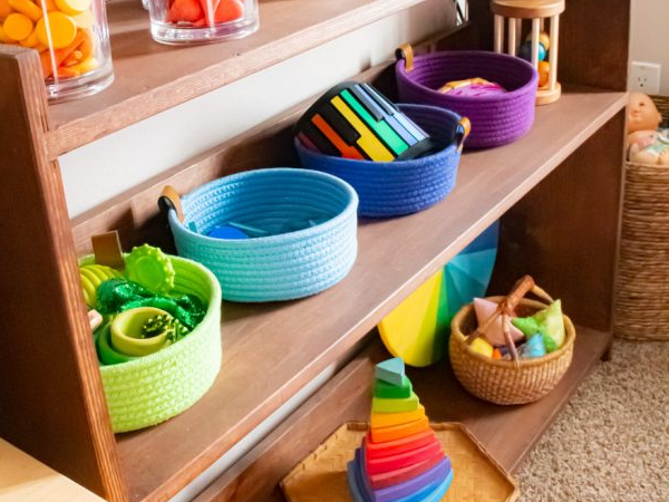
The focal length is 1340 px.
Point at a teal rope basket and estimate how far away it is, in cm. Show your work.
Location: (275, 244)
Edges: (171, 227), (355, 235)
Size in pixels = √((355 − 171)² + (235 − 227)²) = 184 px
Physical size ≈ 20.0 cm
Depth = focal length × physical size ÷ size in pixels = 1340 × 20.0 ÷ 184 = 145.7 cm
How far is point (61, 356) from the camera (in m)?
1.150
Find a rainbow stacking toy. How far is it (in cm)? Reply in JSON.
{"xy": [397, 456], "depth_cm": 173.5}
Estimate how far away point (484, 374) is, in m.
1.963
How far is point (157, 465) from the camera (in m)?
1.237
